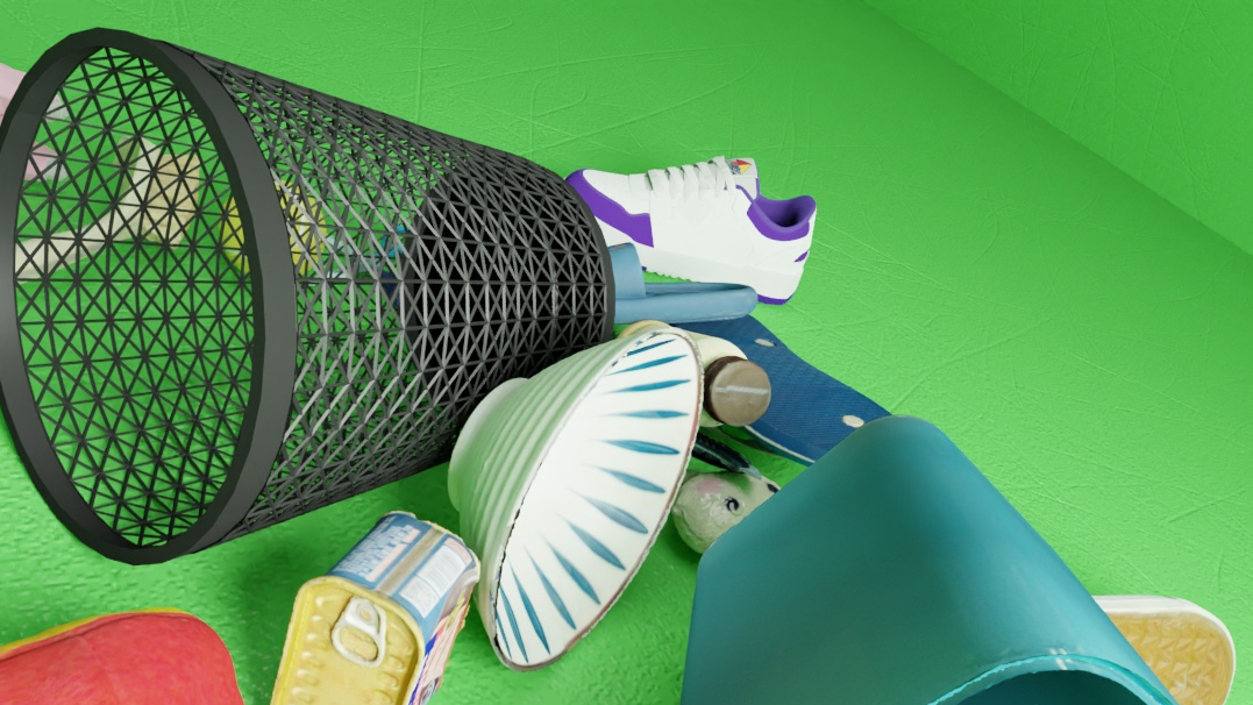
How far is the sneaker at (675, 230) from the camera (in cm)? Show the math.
Edge pixels: (566, 178), (812, 243)
Physical size across the line of sight ≈ 22.8 cm
Apparent size = sqrt((812 - 566)^2 + (243 - 178)^2) = 254 px
Focal length ≈ 1070 px
Depth = focal length * physical size / apparent size = 1070 * 22.8 / 254 = 96.0 cm
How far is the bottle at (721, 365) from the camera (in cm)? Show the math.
Edge pixels: (647, 319), (751, 424)
Physical size across the line of sight ≈ 9.6 cm
Apparent size = sqrt((751 - 647)^2 + (424 - 319)^2) = 148 px
Depth = focal length * physical size / apparent size = 1070 * 9.6 / 148 = 69.4 cm
